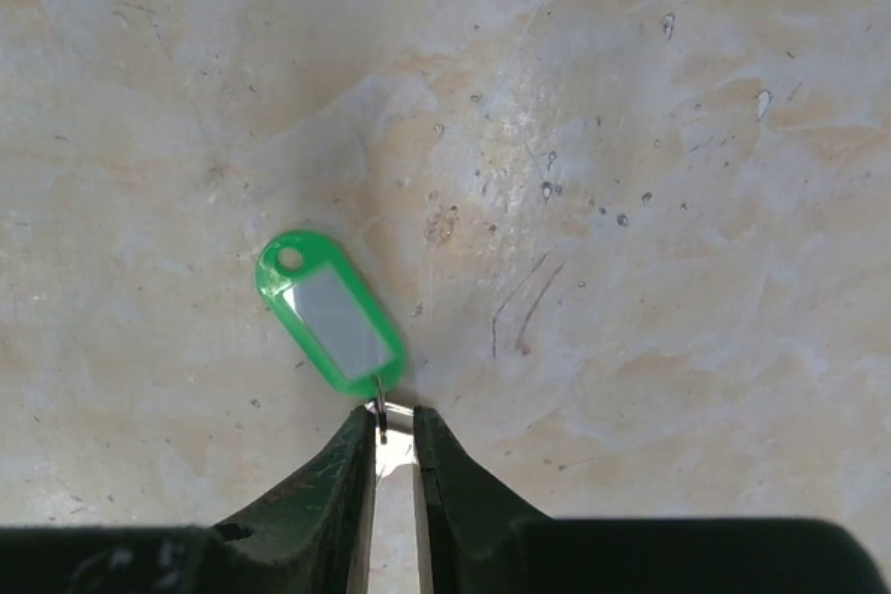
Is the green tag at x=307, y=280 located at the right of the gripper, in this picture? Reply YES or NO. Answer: NO
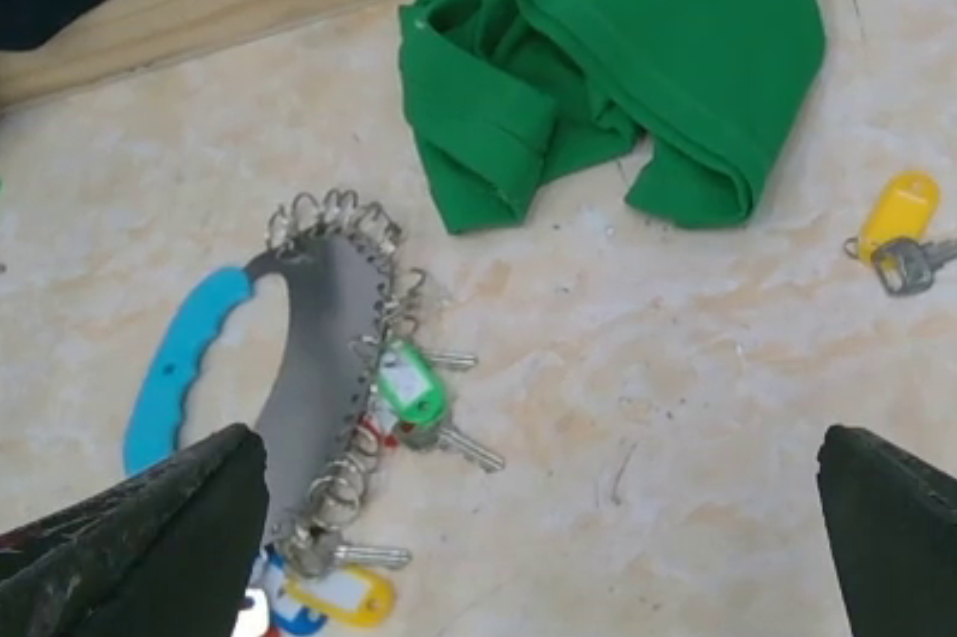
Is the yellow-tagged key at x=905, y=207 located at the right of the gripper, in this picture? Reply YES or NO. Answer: YES
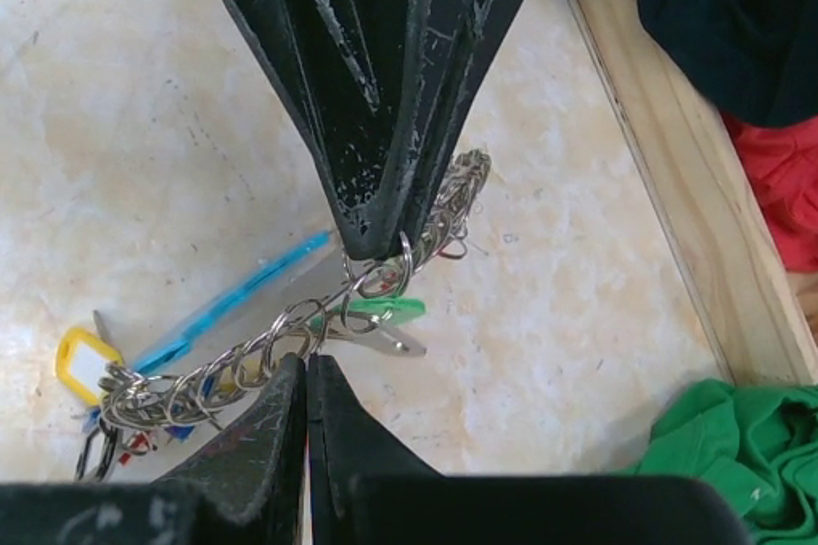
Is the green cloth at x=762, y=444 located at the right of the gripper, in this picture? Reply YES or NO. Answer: YES
